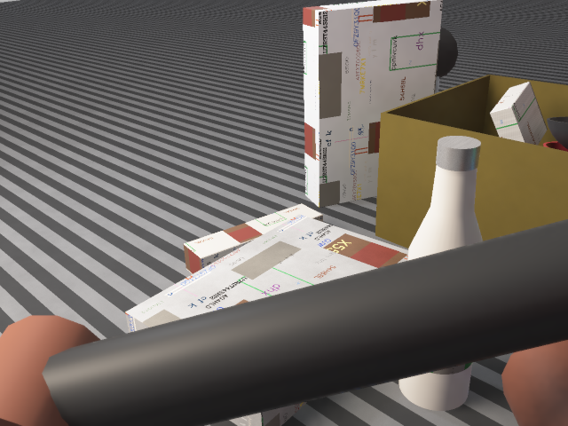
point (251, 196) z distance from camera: 92 cm
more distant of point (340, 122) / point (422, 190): point (340, 122)
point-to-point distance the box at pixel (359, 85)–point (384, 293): 60 cm
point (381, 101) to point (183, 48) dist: 150 cm
